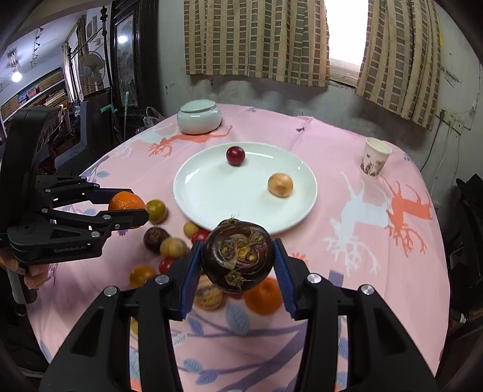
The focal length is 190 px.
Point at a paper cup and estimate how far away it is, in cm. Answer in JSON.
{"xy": [378, 151], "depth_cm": 31.0}
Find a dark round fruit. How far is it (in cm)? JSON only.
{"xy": [238, 255], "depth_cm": 9.6}
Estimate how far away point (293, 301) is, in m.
0.07
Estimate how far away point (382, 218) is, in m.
0.27
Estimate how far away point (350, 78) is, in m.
0.70
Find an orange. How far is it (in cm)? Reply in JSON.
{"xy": [123, 200], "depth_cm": 16.0}
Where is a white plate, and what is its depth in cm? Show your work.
Location: (212, 191)
Edges: (173, 182), (317, 191)
Size in pixels = sqrt((317 - 173)^2 + (191 - 182)^2) = 144 px
Physical size: about 25.0 cm
Depth = focal length * physical size / size in pixels = 190 * 25.0 / 144 = 33.0 cm
